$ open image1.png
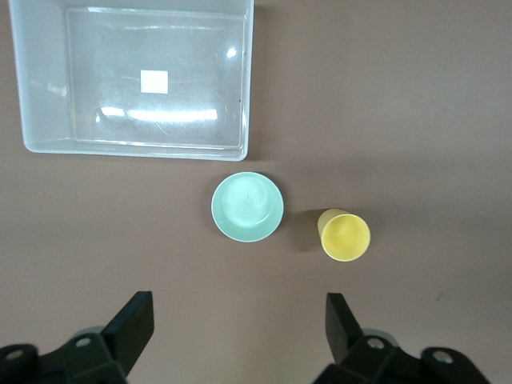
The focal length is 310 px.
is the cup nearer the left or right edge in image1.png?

right

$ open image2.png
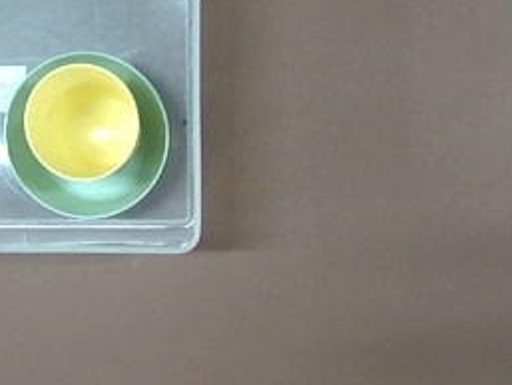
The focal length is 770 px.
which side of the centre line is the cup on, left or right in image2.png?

left

